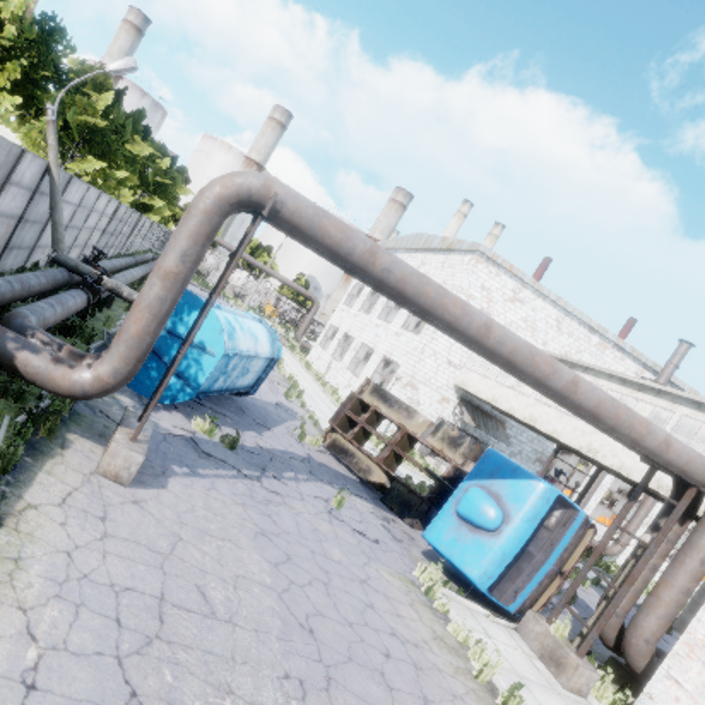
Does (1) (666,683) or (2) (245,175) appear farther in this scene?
(1) (666,683)

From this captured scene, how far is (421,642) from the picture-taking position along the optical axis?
955 cm

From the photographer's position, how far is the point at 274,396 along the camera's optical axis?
23.2 m

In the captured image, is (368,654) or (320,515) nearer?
(368,654)

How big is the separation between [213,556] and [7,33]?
18.1 m

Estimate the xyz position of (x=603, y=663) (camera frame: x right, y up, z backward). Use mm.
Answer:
(6270, -7917, -14799)

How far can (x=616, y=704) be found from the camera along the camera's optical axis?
11854 millimetres

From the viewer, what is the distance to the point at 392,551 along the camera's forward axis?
43.1 ft

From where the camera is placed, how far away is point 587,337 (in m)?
32.2

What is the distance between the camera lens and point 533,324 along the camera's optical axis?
102 feet

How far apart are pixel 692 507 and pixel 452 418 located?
59.9 feet

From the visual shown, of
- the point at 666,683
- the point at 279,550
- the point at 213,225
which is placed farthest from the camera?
the point at 666,683

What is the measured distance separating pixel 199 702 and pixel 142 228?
4626cm

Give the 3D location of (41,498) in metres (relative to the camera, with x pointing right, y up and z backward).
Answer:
(-4.06, -1.91, -6.70)

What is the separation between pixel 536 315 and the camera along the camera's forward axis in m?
31.1

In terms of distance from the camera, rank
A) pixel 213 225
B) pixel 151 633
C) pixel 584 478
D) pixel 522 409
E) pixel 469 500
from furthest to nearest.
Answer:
1. pixel 584 478
2. pixel 522 409
3. pixel 469 500
4. pixel 213 225
5. pixel 151 633

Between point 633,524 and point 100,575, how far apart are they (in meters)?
34.7

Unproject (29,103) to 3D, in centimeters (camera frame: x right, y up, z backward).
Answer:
(-1214, 936, -1928)

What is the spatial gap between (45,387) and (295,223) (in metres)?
4.59

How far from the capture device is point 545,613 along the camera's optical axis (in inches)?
629

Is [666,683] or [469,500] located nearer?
[666,683]

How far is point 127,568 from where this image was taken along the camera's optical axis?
6470 mm

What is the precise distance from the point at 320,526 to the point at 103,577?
6326 millimetres
